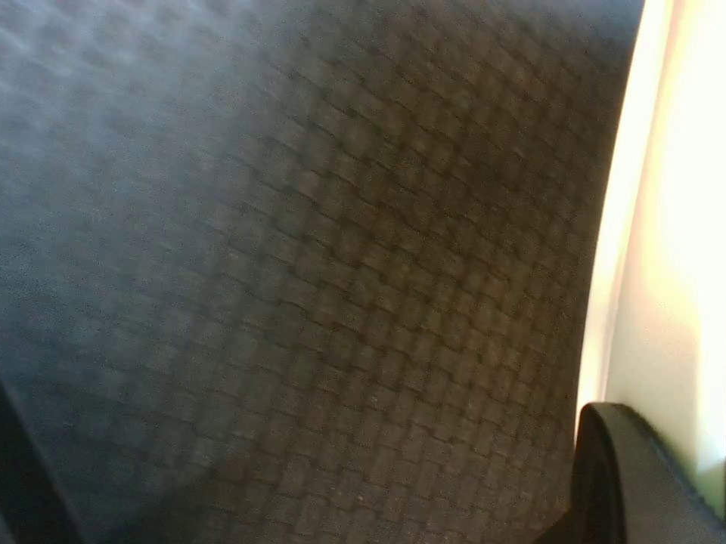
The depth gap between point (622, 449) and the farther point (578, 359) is 18.6 centimeters.
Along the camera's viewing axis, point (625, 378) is 11.0 centimeters out.
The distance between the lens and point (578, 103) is 27.2 centimeters.
